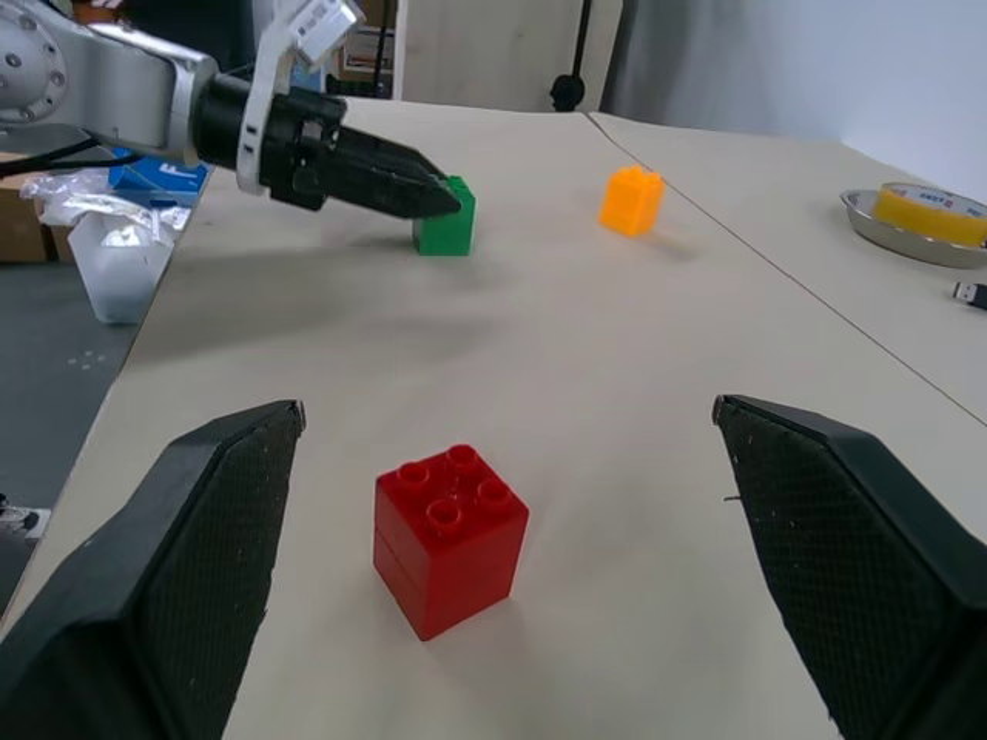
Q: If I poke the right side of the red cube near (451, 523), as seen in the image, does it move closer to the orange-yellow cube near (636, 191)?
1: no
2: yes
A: 1: no
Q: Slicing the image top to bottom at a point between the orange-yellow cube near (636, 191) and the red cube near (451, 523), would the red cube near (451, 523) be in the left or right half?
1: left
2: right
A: 1: left
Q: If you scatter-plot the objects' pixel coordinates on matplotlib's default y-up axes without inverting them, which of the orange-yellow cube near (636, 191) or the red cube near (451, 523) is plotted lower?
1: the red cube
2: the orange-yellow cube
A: 2: the orange-yellow cube
